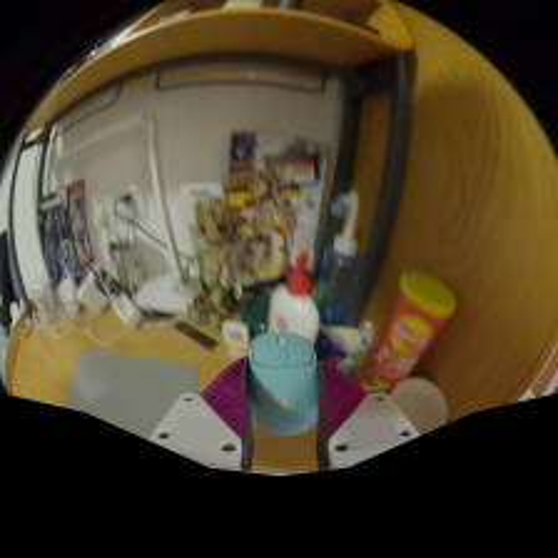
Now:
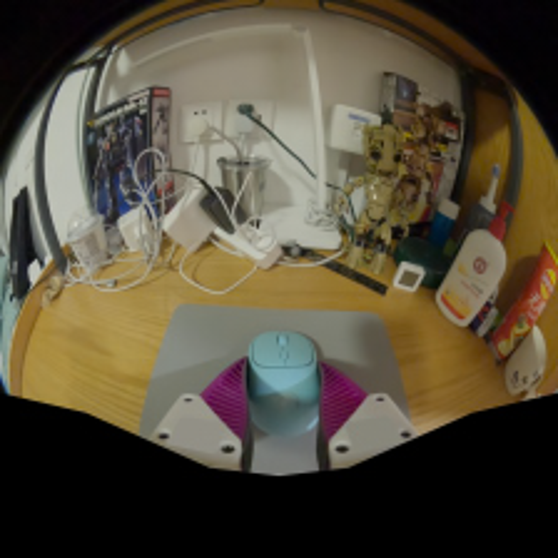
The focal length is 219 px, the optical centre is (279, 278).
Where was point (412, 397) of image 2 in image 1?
hidden
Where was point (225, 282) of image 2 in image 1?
[108, 337]
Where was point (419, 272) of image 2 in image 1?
[242, 330]
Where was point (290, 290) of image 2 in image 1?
[141, 344]
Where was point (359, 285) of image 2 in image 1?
[193, 341]
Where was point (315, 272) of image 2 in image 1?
[163, 331]
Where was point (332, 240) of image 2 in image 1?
[183, 303]
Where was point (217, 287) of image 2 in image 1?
[104, 340]
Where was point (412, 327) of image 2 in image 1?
hidden
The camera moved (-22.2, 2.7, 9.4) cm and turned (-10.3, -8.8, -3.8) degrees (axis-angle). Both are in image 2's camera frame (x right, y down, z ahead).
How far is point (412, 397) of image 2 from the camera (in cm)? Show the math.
In image 1: hidden, so can't triangulate
Depth ≈ 17.5 cm
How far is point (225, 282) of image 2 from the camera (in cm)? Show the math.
In image 1: (108, 337)
Lens distortion: too large to triangulate
Depth ≈ 29.4 cm
